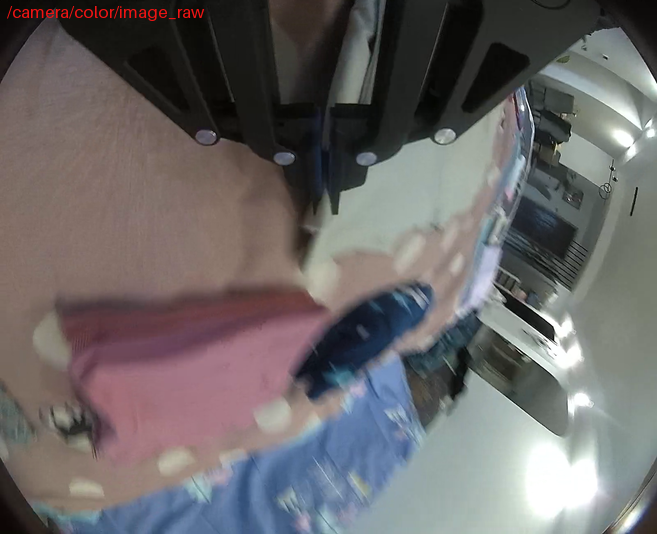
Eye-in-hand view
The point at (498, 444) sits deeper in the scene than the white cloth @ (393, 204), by 84.7 centimeters.
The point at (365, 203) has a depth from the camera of 20.7 centimeters.
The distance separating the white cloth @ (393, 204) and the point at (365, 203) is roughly 5.3 centimeters.
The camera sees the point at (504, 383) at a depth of 299.6 centimeters.
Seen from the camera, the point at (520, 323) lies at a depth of 275.5 centimeters.
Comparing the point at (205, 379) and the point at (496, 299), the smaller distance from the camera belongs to the point at (205, 379).
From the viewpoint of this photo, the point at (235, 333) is 14.6 centimeters away.
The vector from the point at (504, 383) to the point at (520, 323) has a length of 108.3 centimeters.
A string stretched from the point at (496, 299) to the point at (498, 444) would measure 229.1 centimeters.
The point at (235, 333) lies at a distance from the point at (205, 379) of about 4.6 centimeters.
